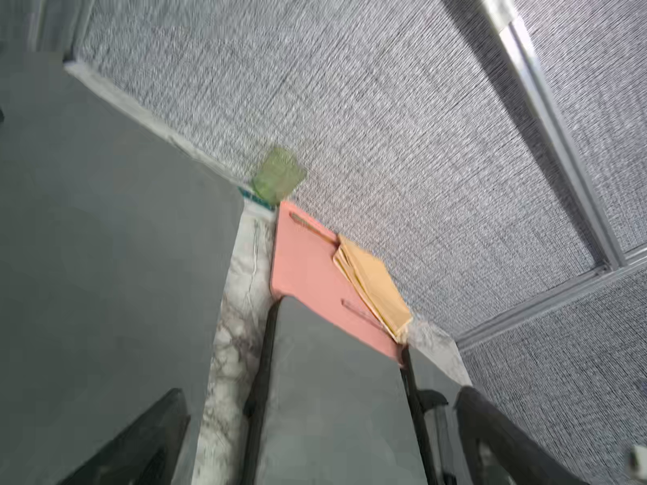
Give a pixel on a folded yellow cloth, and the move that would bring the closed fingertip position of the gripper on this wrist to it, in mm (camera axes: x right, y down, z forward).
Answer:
[373, 285], offset (118, 44, 540)

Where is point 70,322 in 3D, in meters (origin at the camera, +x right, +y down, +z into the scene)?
(-0.182, 0.054, 0.186)

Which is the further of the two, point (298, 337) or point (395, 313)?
point (395, 313)

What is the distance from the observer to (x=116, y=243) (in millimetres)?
243

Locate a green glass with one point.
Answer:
(278, 179)

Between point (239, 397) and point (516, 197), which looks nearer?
point (239, 397)

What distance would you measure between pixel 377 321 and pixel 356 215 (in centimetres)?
23.3

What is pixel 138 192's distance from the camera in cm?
29.4

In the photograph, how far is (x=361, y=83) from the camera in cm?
49.8

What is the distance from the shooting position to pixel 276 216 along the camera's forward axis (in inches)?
21.68

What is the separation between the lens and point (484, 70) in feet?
1.628

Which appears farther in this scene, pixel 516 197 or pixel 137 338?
pixel 516 197

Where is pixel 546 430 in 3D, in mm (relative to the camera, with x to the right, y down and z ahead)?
(565, 449, 712)

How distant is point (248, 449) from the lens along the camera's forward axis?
25.4cm

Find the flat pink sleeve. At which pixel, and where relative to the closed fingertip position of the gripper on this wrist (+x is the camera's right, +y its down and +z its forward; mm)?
[306,268], offset (-29, -4, 418)

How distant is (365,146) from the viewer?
1.852 ft

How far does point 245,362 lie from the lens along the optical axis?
12.35 inches

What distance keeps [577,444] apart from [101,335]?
0.975 metres

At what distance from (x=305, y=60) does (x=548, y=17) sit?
15.22 inches

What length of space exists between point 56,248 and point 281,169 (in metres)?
0.382
